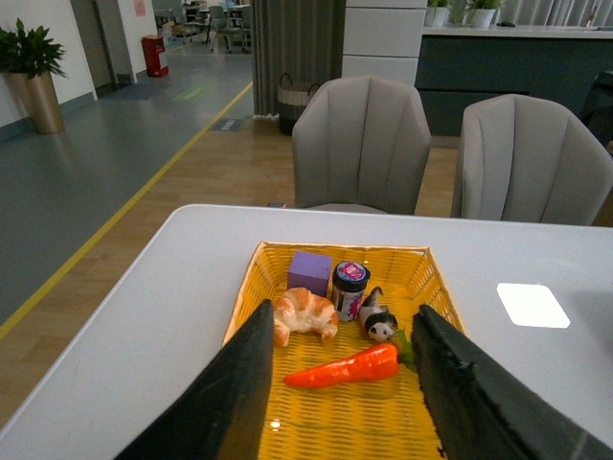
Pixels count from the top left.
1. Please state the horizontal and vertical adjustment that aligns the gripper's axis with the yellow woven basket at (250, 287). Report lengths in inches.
left: 3.4 inches; down: 10.3 inches
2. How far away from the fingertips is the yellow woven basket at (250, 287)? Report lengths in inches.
17.5 inches
